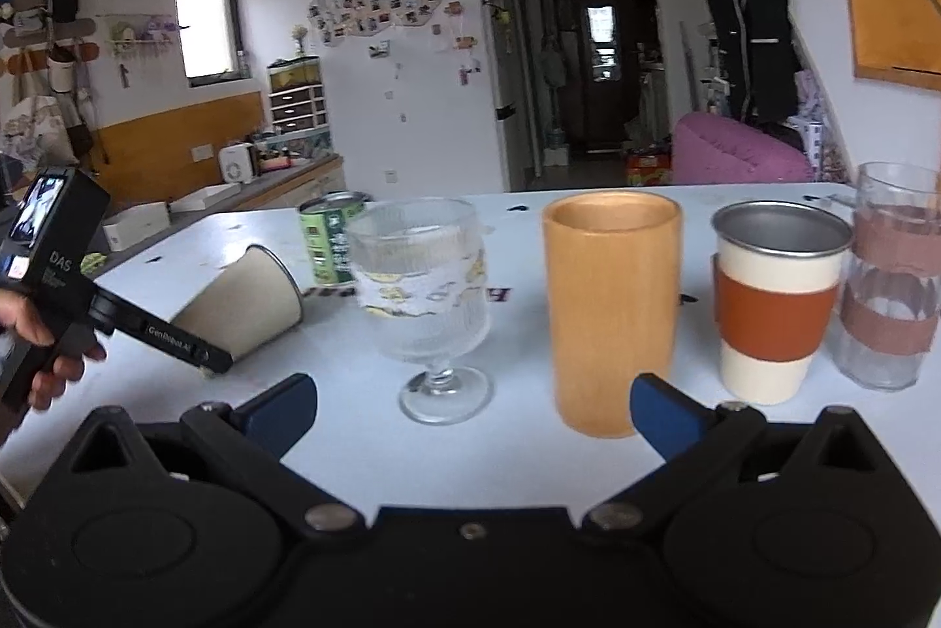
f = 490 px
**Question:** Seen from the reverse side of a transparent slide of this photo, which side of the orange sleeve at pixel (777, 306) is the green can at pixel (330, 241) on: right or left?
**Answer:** Right

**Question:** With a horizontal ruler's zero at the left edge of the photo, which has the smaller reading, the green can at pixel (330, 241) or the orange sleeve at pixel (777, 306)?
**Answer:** The green can

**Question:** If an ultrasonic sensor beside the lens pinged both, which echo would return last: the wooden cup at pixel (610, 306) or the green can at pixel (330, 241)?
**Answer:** The green can

